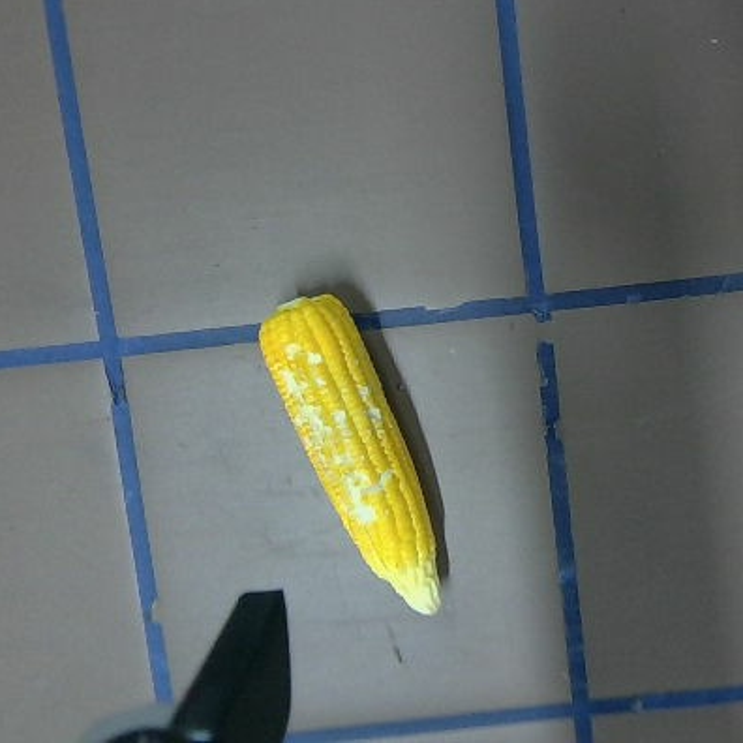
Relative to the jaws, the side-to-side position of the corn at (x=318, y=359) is 97 mm to the left.
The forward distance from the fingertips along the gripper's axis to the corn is 282 mm.
